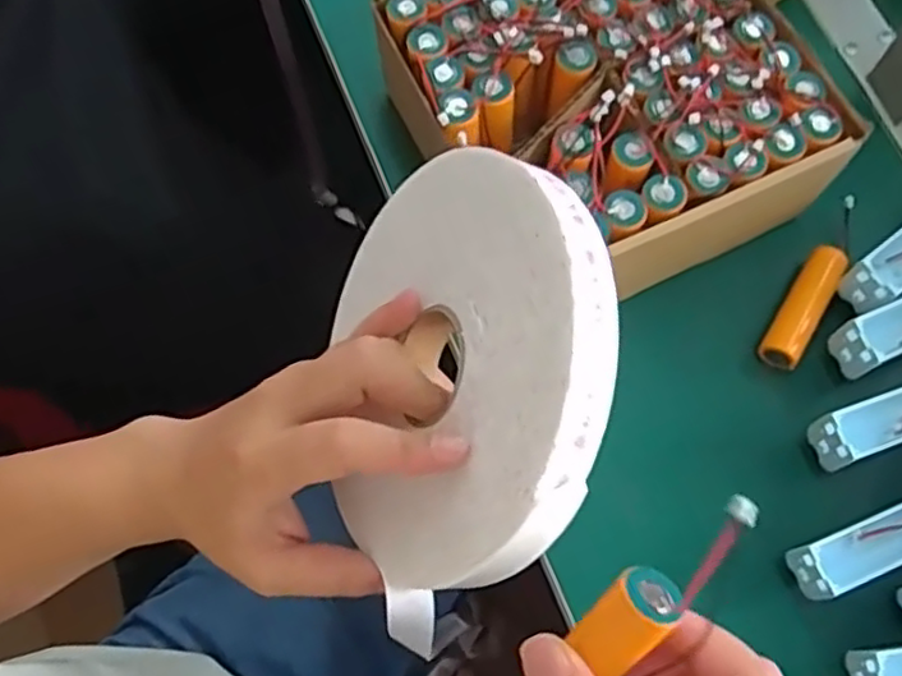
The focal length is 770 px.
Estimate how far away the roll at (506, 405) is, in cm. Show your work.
Edge pixels: (426, 164), (423, 654)
Real size ≈ 18.6 cm
Size in pixels = √((426 − 423)² + (654 − 164)²) = 490 px
Depth = focal length × real size ÷ size in pixels = 770 × 18.6 ÷ 490 = 29.2 cm
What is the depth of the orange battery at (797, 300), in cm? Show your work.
Edge pixels: (837, 247), (770, 367)
Real size ≈ 7.7 cm
Size in pixels = √((837 − 770)² + (367 − 247)²) = 137 px
Depth = focal length × real size ÷ size in pixels = 770 × 7.7 ÷ 137 = 43.3 cm
